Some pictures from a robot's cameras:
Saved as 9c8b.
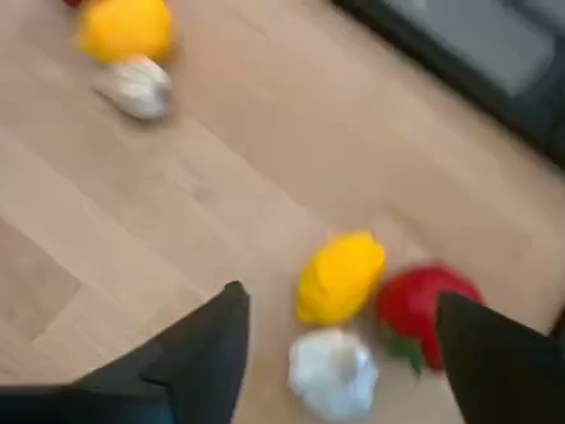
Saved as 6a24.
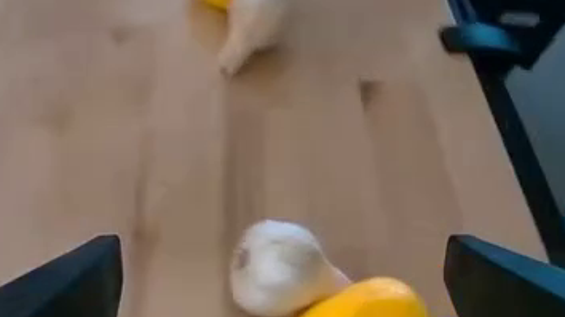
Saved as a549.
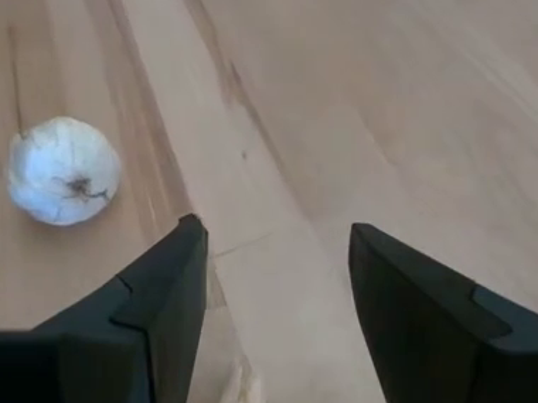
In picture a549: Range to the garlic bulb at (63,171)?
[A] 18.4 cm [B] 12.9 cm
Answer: A
